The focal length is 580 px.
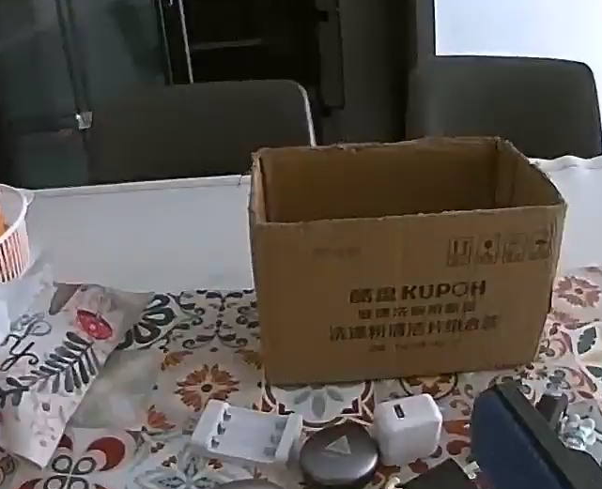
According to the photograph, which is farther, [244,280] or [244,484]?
[244,280]

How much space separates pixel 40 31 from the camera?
1.598 meters

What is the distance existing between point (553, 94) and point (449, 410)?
0.754 metres

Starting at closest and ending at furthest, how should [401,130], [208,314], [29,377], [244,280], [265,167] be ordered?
[29,377] → [265,167] → [208,314] → [244,280] → [401,130]

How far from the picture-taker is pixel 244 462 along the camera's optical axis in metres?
0.399

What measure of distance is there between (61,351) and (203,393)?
0.123 meters

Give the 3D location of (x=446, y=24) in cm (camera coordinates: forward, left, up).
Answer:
(151.5, -42.3, 61.2)

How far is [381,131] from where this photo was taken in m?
1.919

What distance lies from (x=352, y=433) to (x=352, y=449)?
0.015 m

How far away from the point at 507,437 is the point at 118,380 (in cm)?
44.0

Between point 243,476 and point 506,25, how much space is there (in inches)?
59.86

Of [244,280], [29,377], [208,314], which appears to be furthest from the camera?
[244,280]

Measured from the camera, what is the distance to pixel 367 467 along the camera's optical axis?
365 mm

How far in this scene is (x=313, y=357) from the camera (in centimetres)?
44.5

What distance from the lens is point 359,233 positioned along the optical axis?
0.385 meters

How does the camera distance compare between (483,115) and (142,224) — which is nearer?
(142,224)

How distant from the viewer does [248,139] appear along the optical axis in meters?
0.876

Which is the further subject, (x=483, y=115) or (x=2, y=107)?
(x=2, y=107)

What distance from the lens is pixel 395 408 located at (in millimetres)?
385

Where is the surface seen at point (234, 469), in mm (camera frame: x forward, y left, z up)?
(396, 45, -164)

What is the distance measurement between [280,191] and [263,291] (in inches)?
5.50

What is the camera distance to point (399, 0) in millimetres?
1647

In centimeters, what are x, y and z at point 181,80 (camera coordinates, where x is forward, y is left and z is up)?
(167.9, 35.7, 50.0)
